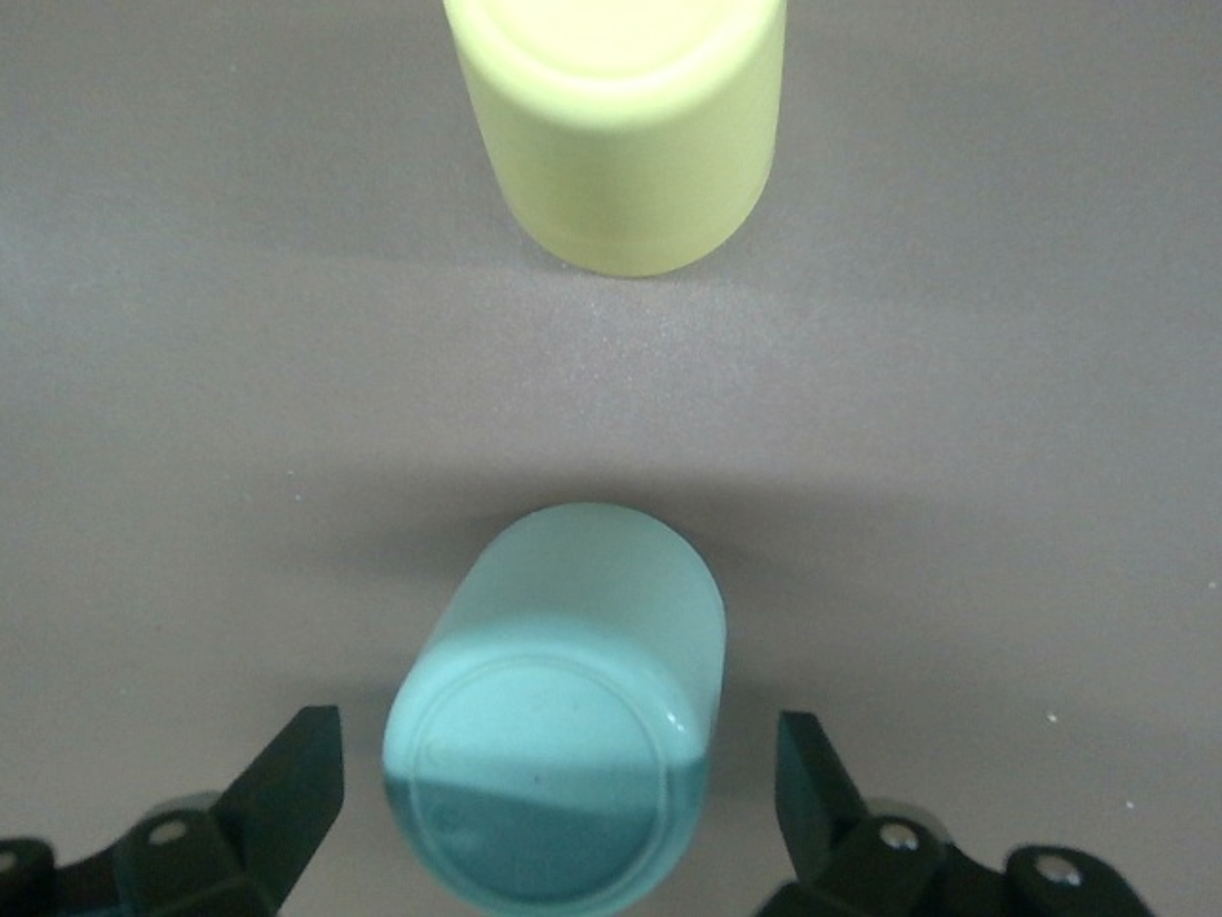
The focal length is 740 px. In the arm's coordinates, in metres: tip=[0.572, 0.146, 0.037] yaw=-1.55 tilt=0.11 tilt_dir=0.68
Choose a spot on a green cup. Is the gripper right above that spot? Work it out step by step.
Green cup: at (558, 696)
Spot straight below the gripper: (567, 730)
Error right in the picture ~ 0.003 m
Error up in the picture ~ 0.023 m
Picture right, in the arm's axes = (cos(yaw), sin(yaw)) = (cos(-1.55), sin(-1.55)) = (0.021, -1.000)
Picture up, in the arm's axes = (-sin(yaw), cos(yaw)) = (1.000, 0.021)
Move = error right * picture right + error up * picture up = 0.003 * (0.021, -1.000) + 0.023 * (1.000, 0.021) = (0.023, -0.003) m
Goal = tip + move = (0.572, 0.146) + (0.023, -0.003) = (0.595, 0.143) m
Distance to move = sqrt(0.023**2 + (-0.003)**2) = 0.023 m
Lined up (within 0.02 m)? 0.023 >= 0.02, so no
